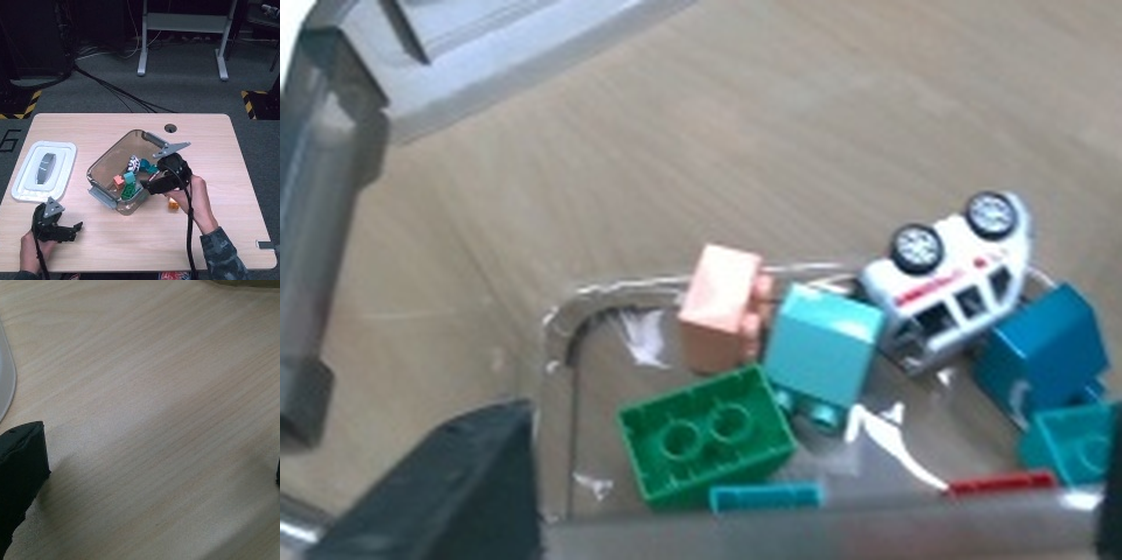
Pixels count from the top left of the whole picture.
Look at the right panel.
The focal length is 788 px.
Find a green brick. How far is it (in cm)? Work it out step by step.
Location: (708, 434)
Endpoints: (635, 466), (785, 413)
Size in the image = sqrt((785 - 635)^2 + (466 - 413)^2) = 159 px
Real size ≈ 4.9 cm
Distance = focal length * real size / size in the image = 788 * 4.9 / 159 = 24.3 cm
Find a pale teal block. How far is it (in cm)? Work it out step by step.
Location: (823, 352)
Endpoints: (800, 409), (839, 295)
Size in the image = sqrt((839 - 800)^2 + (409 - 295)^2) = 120 px
Real size ≈ 3.9 cm
Distance = focal length * real size / size in the image = 788 * 3.9 / 120 = 25.6 cm
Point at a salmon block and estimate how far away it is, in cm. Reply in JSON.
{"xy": [719, 304], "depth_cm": 25.4}
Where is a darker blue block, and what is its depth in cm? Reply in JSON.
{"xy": [1040, 352], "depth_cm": 24.4}
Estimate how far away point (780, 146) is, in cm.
30.9
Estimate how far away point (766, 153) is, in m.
0.314
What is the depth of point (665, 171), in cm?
32.1
